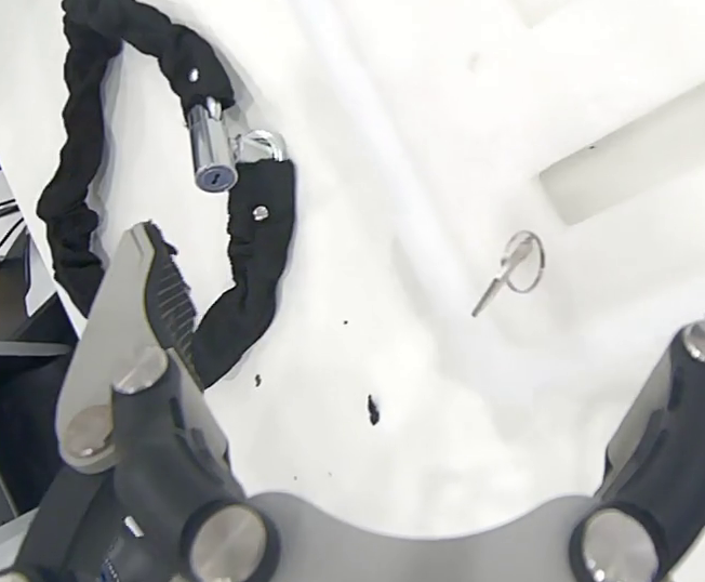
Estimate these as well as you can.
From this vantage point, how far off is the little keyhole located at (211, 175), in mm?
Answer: 251 millimeters
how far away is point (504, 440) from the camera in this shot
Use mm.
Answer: 247 millimeters
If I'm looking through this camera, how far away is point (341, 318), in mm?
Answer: 279 millimeters
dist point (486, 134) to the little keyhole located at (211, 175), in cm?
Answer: 13.4 centimeters
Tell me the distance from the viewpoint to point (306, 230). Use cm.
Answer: 27.8 centimeters
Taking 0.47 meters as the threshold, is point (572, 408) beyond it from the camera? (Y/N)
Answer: N
